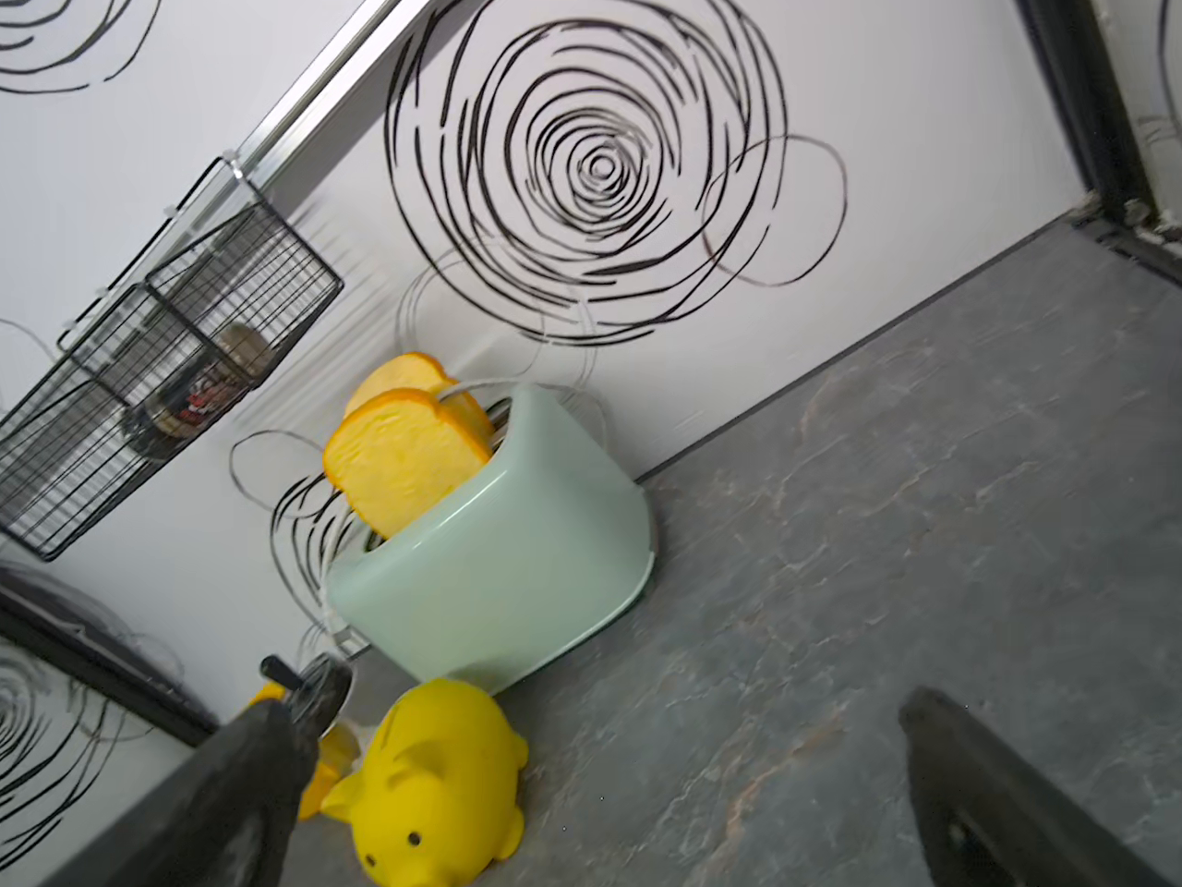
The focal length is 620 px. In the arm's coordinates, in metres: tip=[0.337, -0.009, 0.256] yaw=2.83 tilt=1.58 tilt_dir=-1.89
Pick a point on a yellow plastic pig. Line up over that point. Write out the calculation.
Yellow plastic pig: at (429, 801)
Spot straight below the gripper: below the picture
Error right in the picture ≈ -0.259 m
Error up in the picture ≈ 0.162 m
Picture right, in the arm's axes = (cos(yaw), sin(yaw)) = (cos(2.83), sin(2.83)) = (-0.952, 0.307)
Picture up, in the arm's axes = (-sin(yaw), cos(yaw)) = (-0.307, -0.952)
Move = error right × picture right + error up × picture up = -0.259 × (-0.952, 0.307) + 0.162 × (-0.307, -0.952) = (0.197, -0.234) m
New position = tip + move = (0.337, -0.009) + (0.197, -0.234) = (0.534, -0.243) m
Length of the move = √(0.197² + (-0.234)²) = 0.306 m
Lined up before moving (within 0.02 m)? 0.306 ≥ 0.02, so no
